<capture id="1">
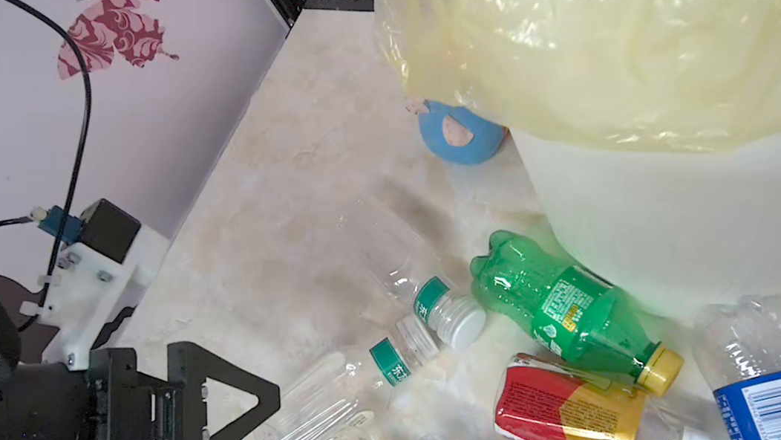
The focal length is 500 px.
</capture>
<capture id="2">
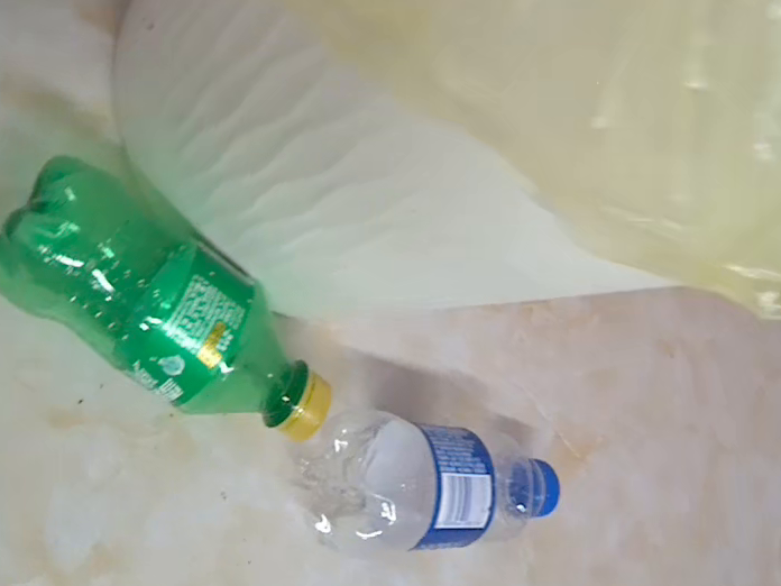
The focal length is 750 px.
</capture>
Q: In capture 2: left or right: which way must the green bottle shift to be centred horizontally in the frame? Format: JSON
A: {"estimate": "right"}
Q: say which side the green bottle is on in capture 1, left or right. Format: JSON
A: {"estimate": "right"}
